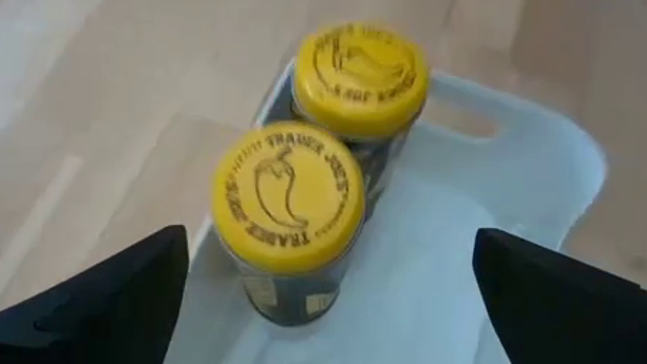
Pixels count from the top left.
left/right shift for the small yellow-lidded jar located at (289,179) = 0.6 centimetres left
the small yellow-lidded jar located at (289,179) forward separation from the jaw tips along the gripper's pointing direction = 3.9 centimetres
